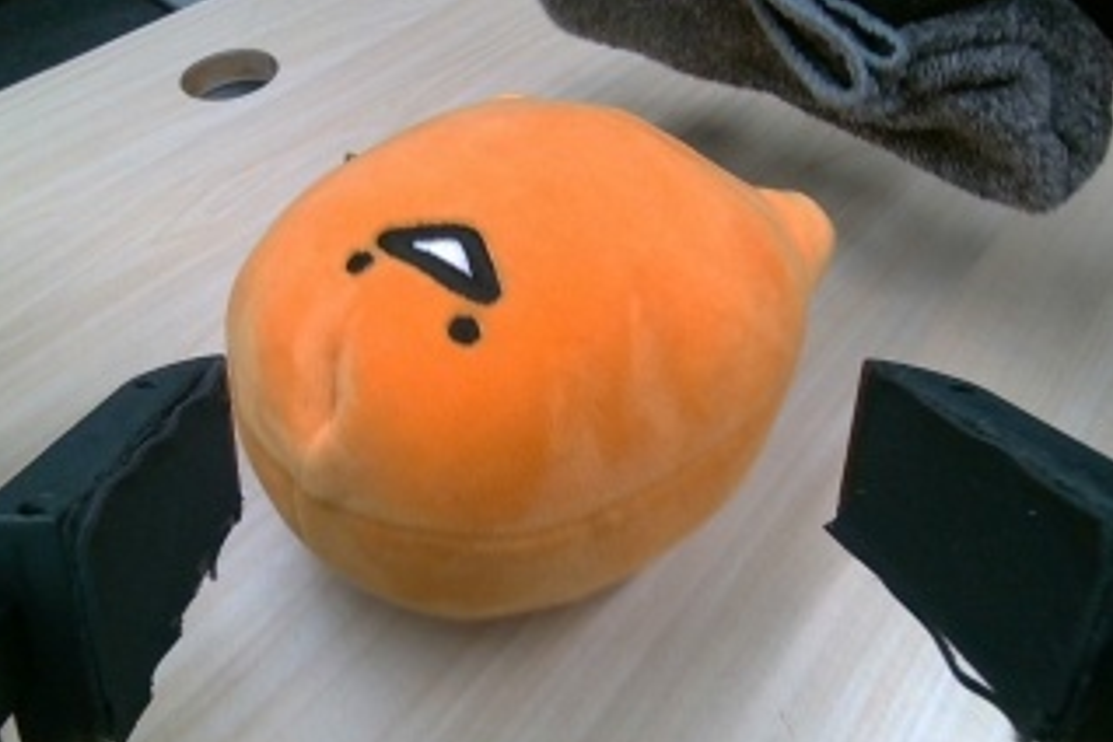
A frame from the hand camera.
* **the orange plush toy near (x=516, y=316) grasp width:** 12 centimeters
